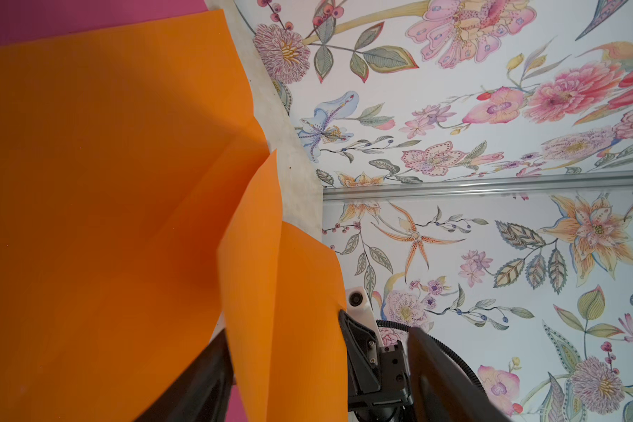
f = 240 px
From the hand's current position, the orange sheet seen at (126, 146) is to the left.
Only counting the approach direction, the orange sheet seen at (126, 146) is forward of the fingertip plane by 3 in.
